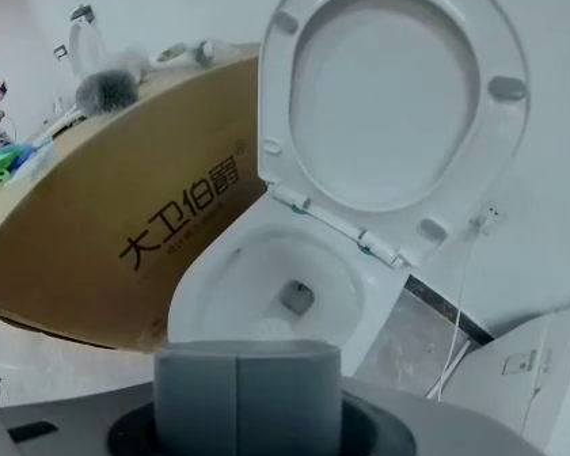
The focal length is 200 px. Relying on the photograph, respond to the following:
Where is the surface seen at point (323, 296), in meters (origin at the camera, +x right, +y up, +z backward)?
(0.098, -0.168, -0.487)

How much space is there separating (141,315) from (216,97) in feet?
1.741

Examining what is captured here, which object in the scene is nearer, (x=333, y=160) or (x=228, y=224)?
(x=333, y=160)

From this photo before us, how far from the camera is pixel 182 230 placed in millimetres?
446

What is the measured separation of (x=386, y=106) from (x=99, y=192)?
424mm

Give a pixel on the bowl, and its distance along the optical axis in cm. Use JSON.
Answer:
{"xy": [263, 285], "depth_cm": 50.2}

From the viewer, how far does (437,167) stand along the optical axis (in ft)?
0.779

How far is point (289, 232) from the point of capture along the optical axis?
0.456 metres

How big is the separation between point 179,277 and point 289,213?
1.095ft

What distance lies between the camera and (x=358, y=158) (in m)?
0.307

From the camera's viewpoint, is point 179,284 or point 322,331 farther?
point 322,331

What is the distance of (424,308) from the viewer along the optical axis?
71.8 centimetres

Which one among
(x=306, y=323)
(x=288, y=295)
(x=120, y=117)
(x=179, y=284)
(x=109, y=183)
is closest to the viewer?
(x=120, y=117)

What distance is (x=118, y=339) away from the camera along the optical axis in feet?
1.225

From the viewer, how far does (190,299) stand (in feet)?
1.106

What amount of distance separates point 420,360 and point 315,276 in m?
0.574

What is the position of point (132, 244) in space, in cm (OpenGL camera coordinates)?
(-30.1, -2.3, -34.5)

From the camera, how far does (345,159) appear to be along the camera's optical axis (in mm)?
322
